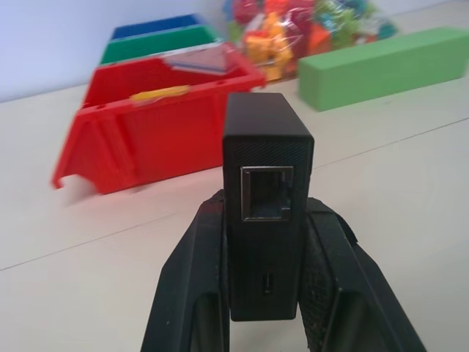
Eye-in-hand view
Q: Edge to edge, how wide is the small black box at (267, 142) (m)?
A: 0.019 m
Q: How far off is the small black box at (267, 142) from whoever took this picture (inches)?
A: 2.5 in
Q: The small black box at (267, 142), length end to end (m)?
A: 0.070 m
